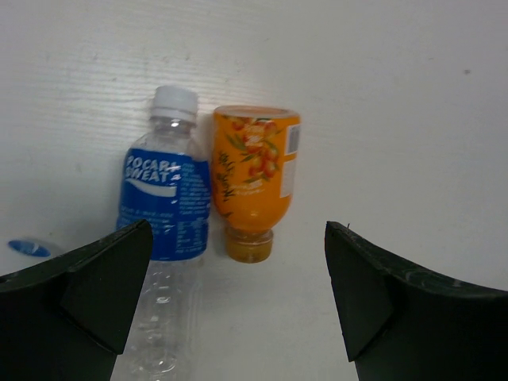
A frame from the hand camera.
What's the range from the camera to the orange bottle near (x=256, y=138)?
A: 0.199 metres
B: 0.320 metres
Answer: A: 0.199 metres
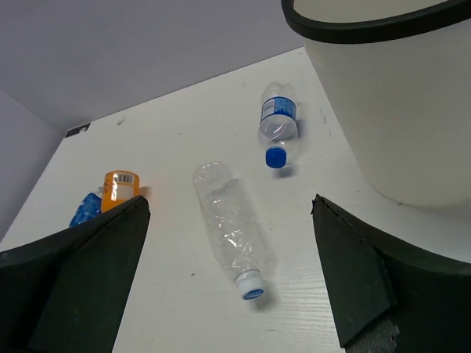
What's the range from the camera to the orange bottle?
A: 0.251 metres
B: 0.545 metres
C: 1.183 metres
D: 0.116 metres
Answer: B: 0.545 metres
